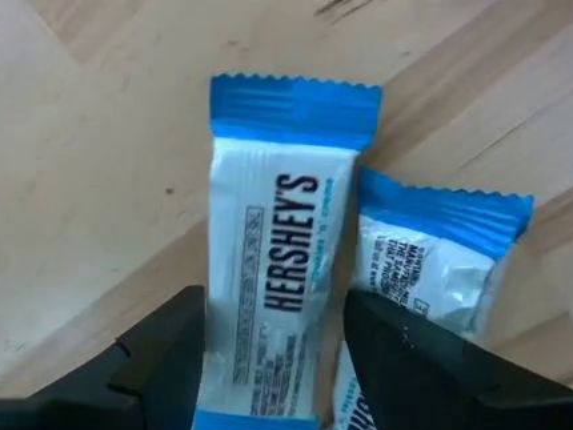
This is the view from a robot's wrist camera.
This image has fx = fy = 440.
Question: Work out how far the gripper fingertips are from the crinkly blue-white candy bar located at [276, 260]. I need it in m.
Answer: 0.021 meters

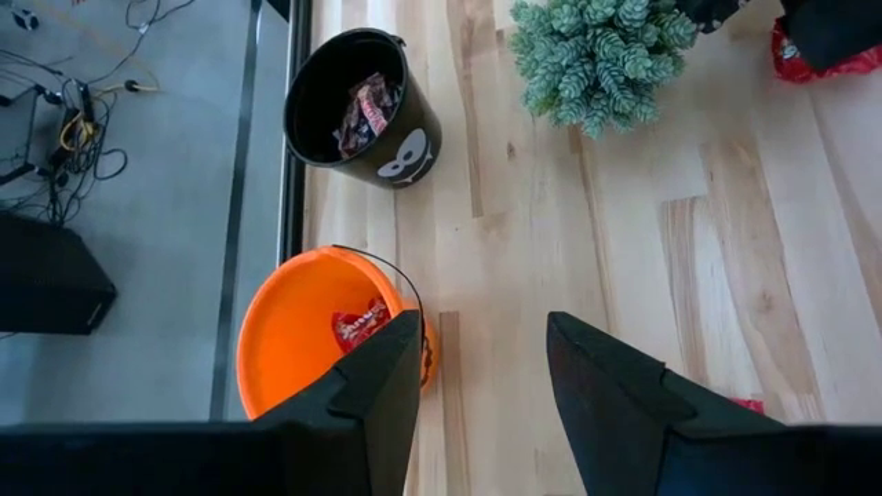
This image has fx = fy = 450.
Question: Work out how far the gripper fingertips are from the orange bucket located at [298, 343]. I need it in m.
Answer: 0.358 meters

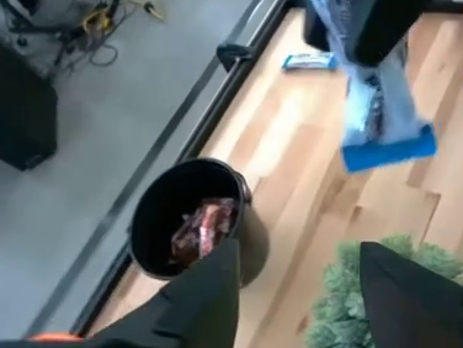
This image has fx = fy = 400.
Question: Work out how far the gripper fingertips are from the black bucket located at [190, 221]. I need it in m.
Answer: 0.399 meters

